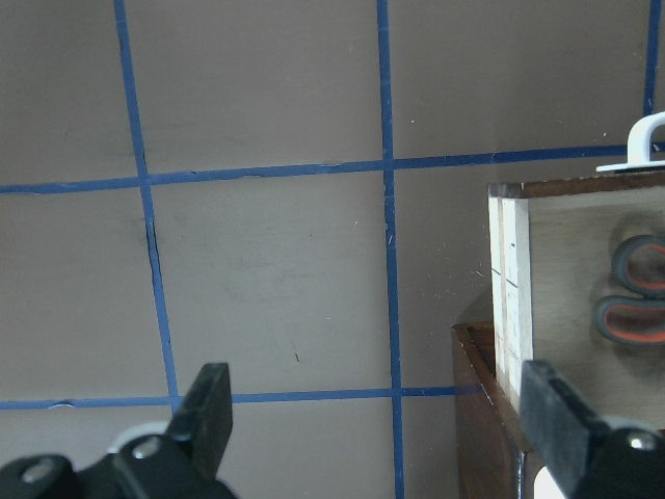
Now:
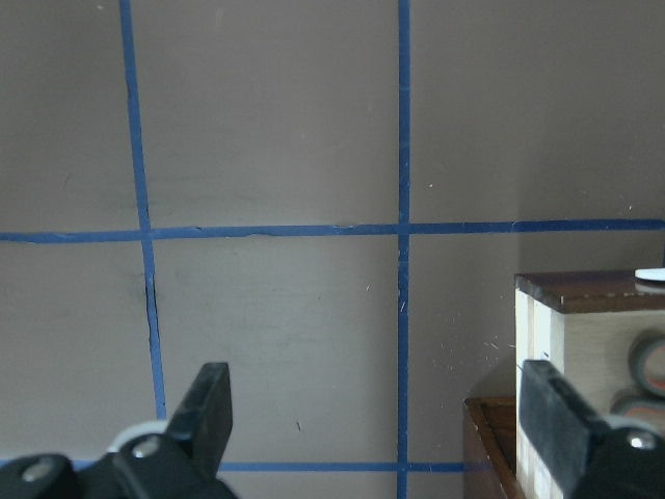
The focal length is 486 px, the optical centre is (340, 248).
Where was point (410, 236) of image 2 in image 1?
[395, 171]
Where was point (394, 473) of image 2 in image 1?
[389, 398]
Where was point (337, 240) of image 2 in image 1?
[325, 178]
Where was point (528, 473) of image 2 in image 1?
[504, 371]
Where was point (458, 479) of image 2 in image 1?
[450, 403]
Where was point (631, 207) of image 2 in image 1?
[605, 133]
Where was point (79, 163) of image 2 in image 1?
[77, 114]
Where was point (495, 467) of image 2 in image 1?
[477, 373]
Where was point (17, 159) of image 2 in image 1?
[18, 113]
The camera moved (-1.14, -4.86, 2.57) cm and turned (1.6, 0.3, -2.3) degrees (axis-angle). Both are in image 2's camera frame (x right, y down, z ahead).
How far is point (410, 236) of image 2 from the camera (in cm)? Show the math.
Match in image 1: (395, 171)
Lens distortion: small
Corrected for the turn = (395, 171) rotated by (-1.6, -0.3, 2.3) degrees = (395, 187)
Shift in y = 187 - 236 = -49 px
Pixels from centre = 187 - 248 = -61 px
Depth = (focal length * move down - pixels from centre * move ahead) / shift = (486 * (-4.86) - (-61) * 2.57) / (-49) = (-2361.96 - (-156.77)) / (-49) = -2205.19 / (-49) = 45.0 cm
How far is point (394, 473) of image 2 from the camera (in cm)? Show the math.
Match in image 1: (389, 398)
Lens distortion: small
Corrected for the turn = (389, 398) rotated by (-1.6, -0.3, 2.3) degrees = (380, 415)
Shift in y = 415 - 473 = -58 px
Pixels from centre = 415 - 248 = 167 px
Depth = (focal length * move down - pixels from centre * move ahead) / shift = (486 * (-4.86) - 167 * 2.57) / (-58) = (-2361.96 - 429.19) / (-58) = -2791.15 / (-58) = 48.1 cm
